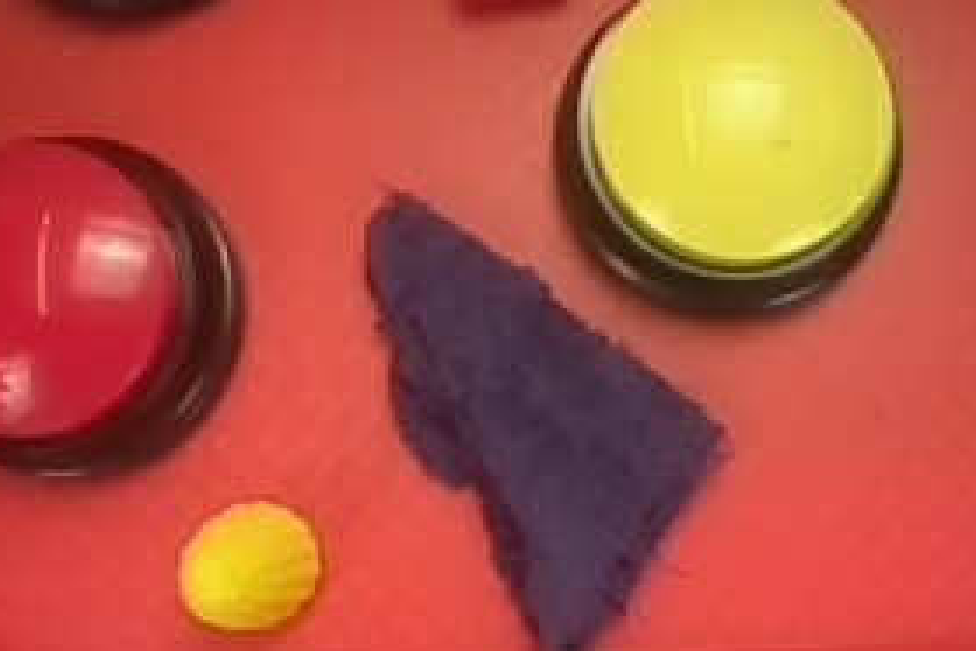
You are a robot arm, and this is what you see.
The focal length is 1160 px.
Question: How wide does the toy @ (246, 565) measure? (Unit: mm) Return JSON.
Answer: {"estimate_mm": 34}

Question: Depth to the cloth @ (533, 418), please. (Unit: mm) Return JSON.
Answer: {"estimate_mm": 279}

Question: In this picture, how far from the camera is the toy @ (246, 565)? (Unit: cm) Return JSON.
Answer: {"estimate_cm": 26.3}

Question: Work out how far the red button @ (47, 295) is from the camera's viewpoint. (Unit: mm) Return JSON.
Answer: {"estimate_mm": 264}

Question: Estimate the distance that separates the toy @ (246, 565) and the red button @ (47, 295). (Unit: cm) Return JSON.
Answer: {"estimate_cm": 7.8}

